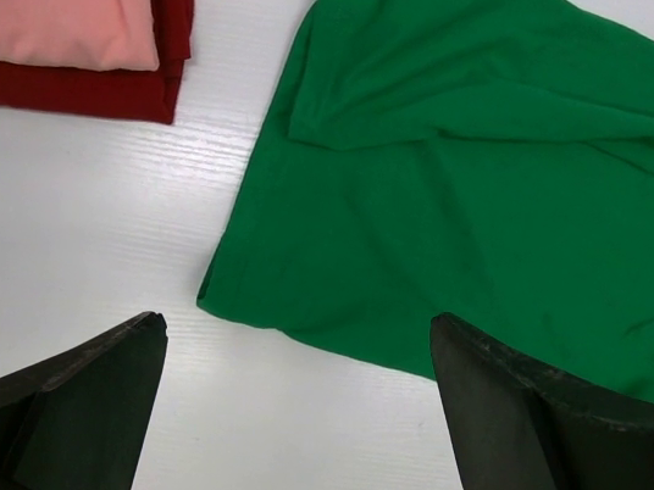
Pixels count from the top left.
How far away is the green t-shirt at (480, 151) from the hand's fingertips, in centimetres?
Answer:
23.5 cm
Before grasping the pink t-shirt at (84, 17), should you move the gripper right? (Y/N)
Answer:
N
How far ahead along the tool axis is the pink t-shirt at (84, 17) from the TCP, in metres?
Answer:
0.186 m
